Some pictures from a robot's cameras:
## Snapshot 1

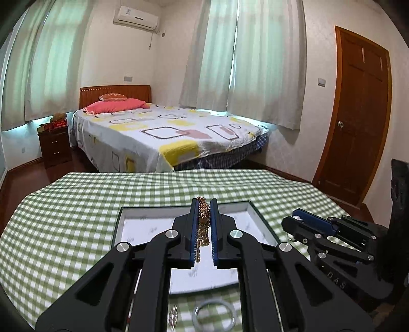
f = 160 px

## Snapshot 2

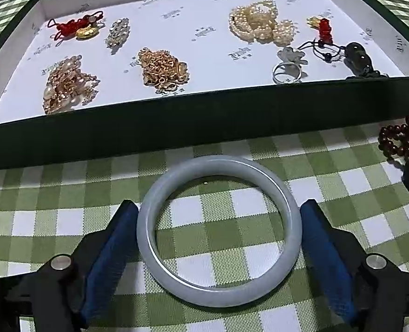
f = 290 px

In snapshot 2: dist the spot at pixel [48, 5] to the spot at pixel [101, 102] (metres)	0.2
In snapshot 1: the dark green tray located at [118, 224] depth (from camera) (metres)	0.3
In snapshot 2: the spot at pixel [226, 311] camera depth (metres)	0.1
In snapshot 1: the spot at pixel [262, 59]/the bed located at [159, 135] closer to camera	bed located at [159, 135]
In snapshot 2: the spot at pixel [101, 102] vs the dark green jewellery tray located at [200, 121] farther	spot at pixel [101, 102]
